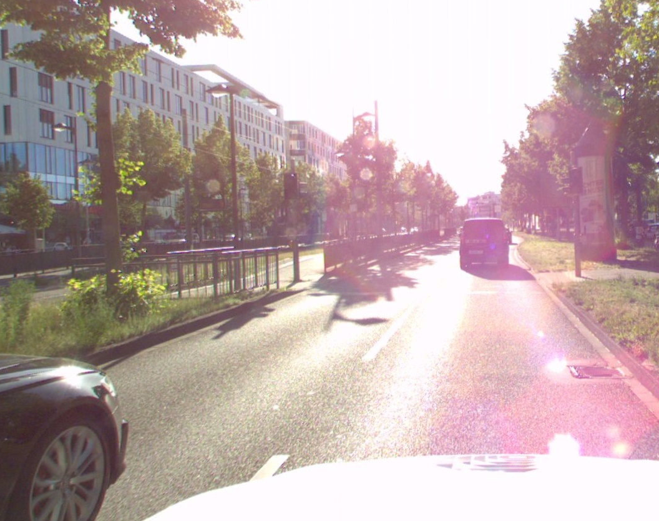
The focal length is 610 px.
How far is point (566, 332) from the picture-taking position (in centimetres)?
851

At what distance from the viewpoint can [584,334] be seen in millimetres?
8268

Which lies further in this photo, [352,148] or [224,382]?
[352,148]

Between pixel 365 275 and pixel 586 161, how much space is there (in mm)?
9305

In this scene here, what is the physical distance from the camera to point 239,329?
1038cm

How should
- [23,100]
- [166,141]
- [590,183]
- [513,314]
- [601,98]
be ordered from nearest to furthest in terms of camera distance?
[513,314] < [590,183] < [601,98] < [166,141] < [23,100]

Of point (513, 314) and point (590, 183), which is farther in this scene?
point (590, 183)

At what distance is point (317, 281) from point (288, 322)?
773 centimetres

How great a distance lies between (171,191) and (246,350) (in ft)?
83.4

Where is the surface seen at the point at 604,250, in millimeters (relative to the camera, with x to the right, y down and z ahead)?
(10350, -312, 21116)

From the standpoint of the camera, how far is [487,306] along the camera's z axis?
11.6 metres

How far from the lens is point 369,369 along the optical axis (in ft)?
23.0

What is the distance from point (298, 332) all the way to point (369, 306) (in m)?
2.90

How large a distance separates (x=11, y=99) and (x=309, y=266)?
51.0 metres

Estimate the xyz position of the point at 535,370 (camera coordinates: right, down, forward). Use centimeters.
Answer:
(228, 122, 642)

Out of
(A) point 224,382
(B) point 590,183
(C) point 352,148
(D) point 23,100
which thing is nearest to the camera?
(A) point 224,382

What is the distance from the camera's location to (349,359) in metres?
7.61

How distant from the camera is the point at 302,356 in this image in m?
7.89

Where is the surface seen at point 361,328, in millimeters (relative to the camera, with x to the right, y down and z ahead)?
(594, 1053, 9732)

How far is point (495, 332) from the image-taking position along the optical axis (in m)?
8.65

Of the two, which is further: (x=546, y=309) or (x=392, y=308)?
(x=392, y=308)

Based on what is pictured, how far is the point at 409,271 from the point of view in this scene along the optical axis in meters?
22.0

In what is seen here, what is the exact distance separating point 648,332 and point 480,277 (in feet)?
36.4
